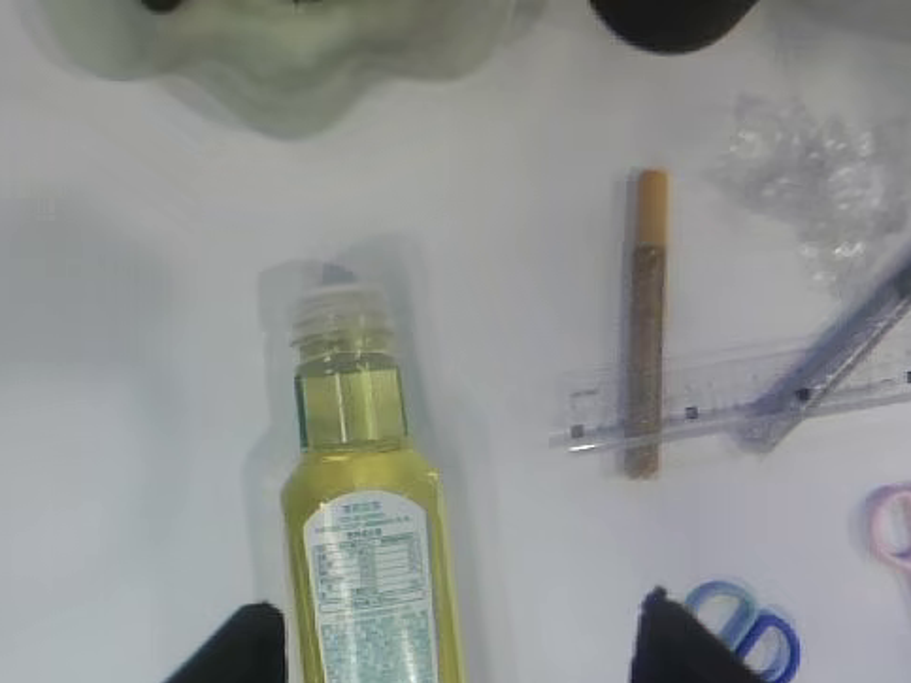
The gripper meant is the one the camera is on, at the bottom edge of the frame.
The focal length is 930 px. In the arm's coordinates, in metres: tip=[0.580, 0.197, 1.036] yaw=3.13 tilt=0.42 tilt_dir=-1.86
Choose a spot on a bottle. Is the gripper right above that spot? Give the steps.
Bottle: pixel (378, 606)
Where the gripper would land: (382, 532)
Offset right in the picture ≈ -0.002 m
Offset up in the picture ≈ -0.026 m
Picture right, in the arm's axes = (cos(yaw), sin(yaw)) = (cos(3.13), sin(3.13)) = (-1.000, 0.012)
Picture up, in the arm's axes = (-sin(yaw), cos(yaw)) = (-0.012, -1.000)
Move = offset right · picture right + offset up · picture up = -0.002 · (-1.000, 0.012) + (-0.026) · (-0.012, -1.000) = (0.002, 0.026) m
Goal = tip + move = (0.580, 0.197) + (0.002, 0.026) = (0.582, 0.223) m
Length of the move = √(0.002² + 0.026²) = 0.026 m
Lined up (within 0.02 m)? 0.026 ≥ 0.02, so no
